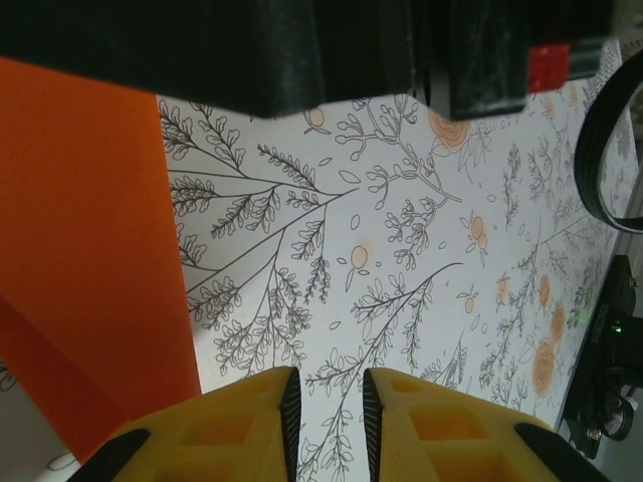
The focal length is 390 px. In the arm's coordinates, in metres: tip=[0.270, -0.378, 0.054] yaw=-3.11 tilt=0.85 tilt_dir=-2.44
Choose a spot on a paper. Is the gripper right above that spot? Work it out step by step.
Paper: pixel (81, 252)
Where the gripper would land: (251, 355)
Offset right in the picture: about -0.046 m
Offset up in the picture: about 0.032 m
Picture right, in the arm's axes = (cos(yaw), sin(yaw)) = (cos(-3.11), sin(-3.11)) = (-1.000, -0.032)
Picture up, in the arm's axes = (-sin(yaw), cos(yaw)) = (0.032, -1.000)
Move = offset right * picture right + offset up * picture up = -0.046 * (-1.000, -0.032) + 0.032 * (0.032, -1.000) = (0.047, -0.031) m
Goal = tip + move = (0.270, -0.378) + (0.047, -0.031) = (0.317, -0.409) m
Length of the move = sqrt(0.047^2 + (-0.031)^2) = 0.056 m
Lined up (within 0.02 m)? 0.056 >= 0.02, so no
